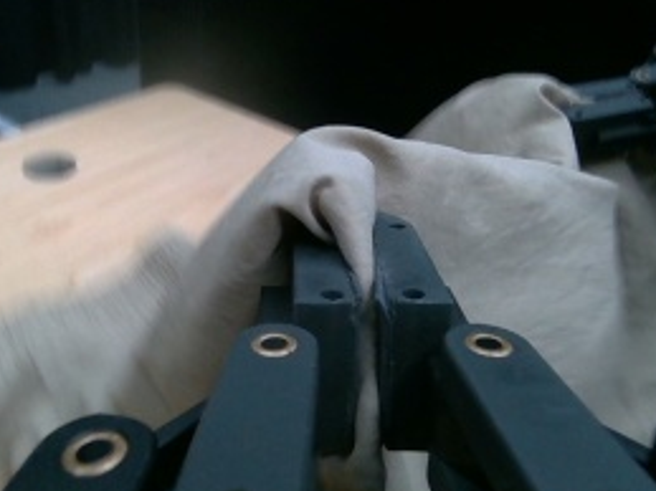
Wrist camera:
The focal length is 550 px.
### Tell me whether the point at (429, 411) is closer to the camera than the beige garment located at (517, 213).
yep

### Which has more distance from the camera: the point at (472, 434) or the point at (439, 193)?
point at (439, 193)

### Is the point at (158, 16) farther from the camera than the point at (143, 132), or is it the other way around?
point at (158, 16)

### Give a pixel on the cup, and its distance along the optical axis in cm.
not in the image

